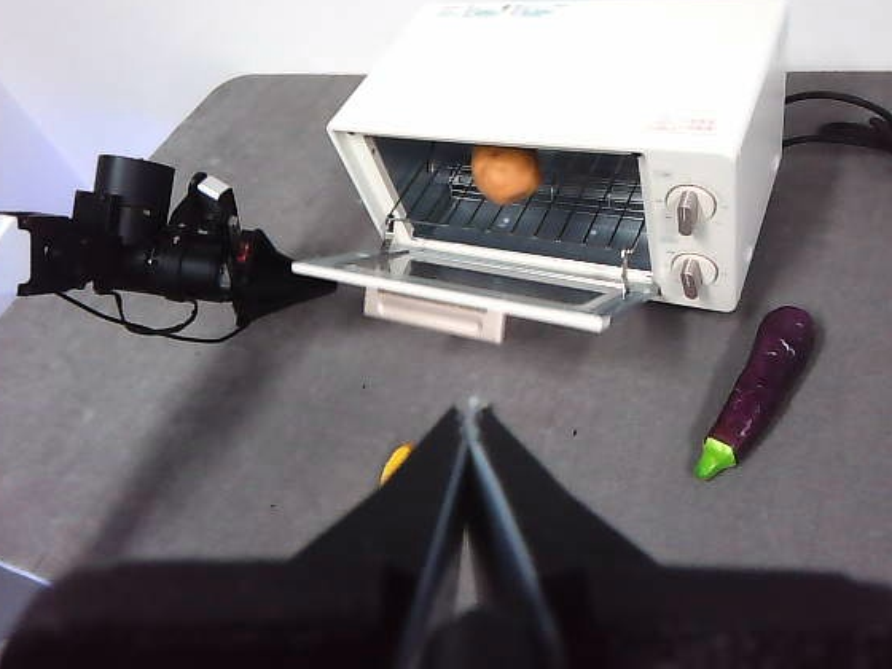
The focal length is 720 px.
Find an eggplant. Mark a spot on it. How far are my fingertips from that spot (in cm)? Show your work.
Where the fingertips would meet: at (473, 423), depth: about 13.4 cm
Eggplant: at (786, 335), depth: about 57.5 cm
Ahead = object depth - fingertip depth = 57.5 - 13.4 = 44.1 cm
Right of the fingertips: about 24.9 cm
Down from the fingertips: about 1.5 cm
Straight-line distance = sqrt(ahead^2 + right^2 + down^2) = sqrt(44.1^2 + 24.9^2 + 1.5^2) = 50.7 cm
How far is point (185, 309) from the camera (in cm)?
83.7
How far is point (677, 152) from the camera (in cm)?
51.1
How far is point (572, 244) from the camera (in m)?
0.678
